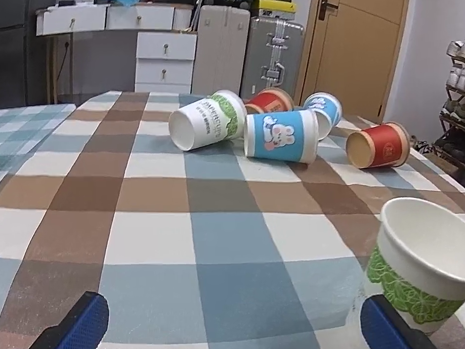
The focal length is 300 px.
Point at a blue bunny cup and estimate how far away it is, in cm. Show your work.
Location: (286, 136)
Opposite edges: (244, 136), (318, 136)
Span in pixels = 318 − 244 = 74 px
True span ≈ 9.0 cm
Distance from the camera = focal length × true span / span in pixels = 300 × 9.0 / 74 = 36.5 cm
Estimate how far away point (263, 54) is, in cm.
169.9
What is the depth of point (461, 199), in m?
0.399
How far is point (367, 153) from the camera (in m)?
0.395
